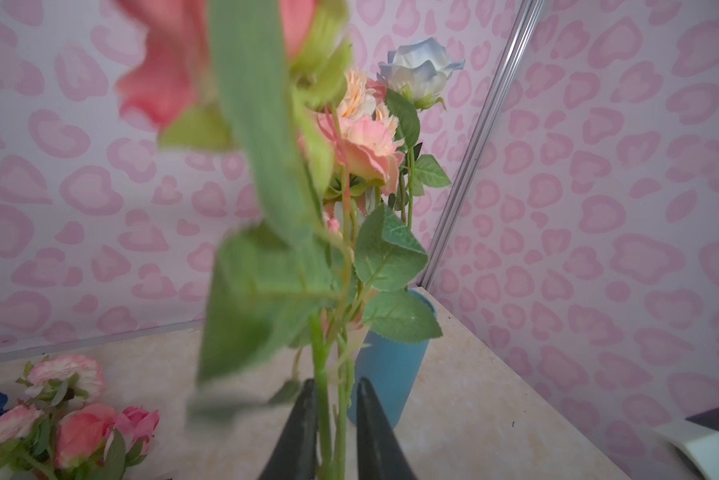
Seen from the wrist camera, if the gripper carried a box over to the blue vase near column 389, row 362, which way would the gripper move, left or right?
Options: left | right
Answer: right
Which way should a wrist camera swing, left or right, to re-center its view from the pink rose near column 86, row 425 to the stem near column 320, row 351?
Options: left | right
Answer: right
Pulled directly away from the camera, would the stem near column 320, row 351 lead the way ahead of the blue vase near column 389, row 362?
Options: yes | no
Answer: no
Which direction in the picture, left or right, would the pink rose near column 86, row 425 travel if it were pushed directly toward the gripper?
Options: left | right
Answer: right
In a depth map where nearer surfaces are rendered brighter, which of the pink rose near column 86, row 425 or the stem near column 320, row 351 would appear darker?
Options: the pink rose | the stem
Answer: the pink rose
